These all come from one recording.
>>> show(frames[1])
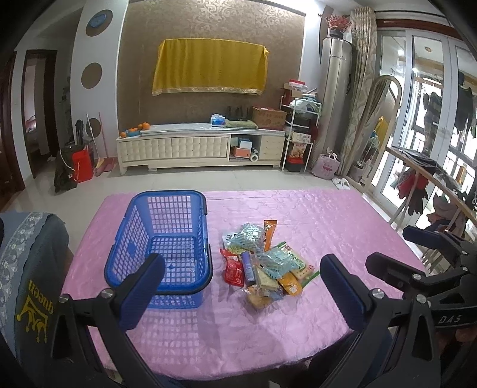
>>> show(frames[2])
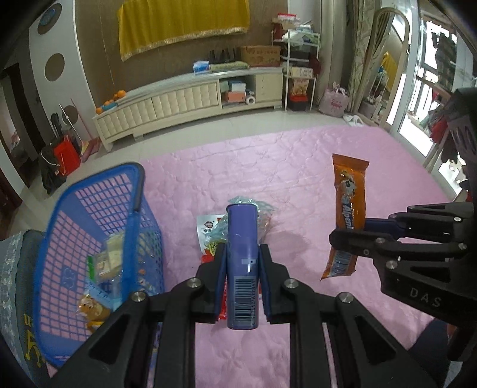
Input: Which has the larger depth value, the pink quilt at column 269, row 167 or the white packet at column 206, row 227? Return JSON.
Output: {"estimate": "pink quilt"}
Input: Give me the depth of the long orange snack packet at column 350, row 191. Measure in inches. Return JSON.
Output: {"estimate_in": 4.7}
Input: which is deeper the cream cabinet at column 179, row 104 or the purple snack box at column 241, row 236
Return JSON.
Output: {"estimate": "cream cabinet"}
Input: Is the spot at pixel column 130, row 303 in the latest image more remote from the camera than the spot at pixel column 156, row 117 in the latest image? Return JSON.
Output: {"estimate": false}
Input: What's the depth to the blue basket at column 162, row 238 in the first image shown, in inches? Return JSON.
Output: {"estimate_in": 17.2}
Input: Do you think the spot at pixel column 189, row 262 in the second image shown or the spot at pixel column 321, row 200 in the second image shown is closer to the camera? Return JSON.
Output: {"estimate": "spot at pixel column 189, row 262 in the second image shown"}
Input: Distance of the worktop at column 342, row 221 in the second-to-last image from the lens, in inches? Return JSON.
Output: {"estimate_in": 23.2}
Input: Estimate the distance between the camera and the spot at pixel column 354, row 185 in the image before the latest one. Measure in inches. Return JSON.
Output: {"estimate_in": 74.2}
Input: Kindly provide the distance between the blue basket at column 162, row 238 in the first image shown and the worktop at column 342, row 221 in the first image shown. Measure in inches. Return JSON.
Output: {"estimate_in": 23.3}
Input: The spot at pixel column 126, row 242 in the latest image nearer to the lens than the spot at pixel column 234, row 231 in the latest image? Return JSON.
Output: {"estimate": false}
